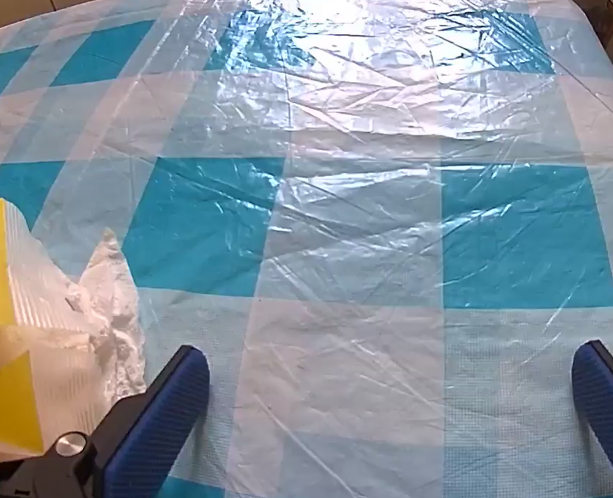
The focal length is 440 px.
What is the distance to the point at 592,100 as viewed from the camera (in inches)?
5.98

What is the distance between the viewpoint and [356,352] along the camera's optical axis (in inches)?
4.62

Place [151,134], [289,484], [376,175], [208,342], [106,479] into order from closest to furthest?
[106,479]
[289,484]
[208,342]
[376,175]
[151,134]

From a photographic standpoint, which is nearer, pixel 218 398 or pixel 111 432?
pixel 111 432

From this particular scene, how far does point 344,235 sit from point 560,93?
115mm

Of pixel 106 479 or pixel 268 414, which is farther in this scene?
pixel 268 414

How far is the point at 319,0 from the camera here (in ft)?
0.722

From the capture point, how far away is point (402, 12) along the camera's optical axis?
20.3 centimetres

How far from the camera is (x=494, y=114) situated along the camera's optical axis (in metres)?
0.155

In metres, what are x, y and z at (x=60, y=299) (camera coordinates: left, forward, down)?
(0.079, 0.123, 0.016)

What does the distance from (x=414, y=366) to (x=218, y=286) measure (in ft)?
0.207

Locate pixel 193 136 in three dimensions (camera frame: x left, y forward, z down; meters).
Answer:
(0.047, 0.173, -0.045)

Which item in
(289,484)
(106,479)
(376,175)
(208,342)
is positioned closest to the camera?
(106,479)

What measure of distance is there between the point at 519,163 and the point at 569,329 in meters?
0.064

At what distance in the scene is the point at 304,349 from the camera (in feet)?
0.394

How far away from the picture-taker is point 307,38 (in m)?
0.199

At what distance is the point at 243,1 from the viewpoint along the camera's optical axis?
0.759 ft

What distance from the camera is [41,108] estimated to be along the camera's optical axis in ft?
0.689

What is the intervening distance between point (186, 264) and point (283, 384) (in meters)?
0.052

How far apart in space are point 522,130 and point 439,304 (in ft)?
0.265

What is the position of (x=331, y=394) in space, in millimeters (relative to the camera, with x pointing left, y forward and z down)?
(-6, 112, 39)

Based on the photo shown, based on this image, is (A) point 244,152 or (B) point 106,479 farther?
(A) point 244,152

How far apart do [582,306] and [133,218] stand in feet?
0.508
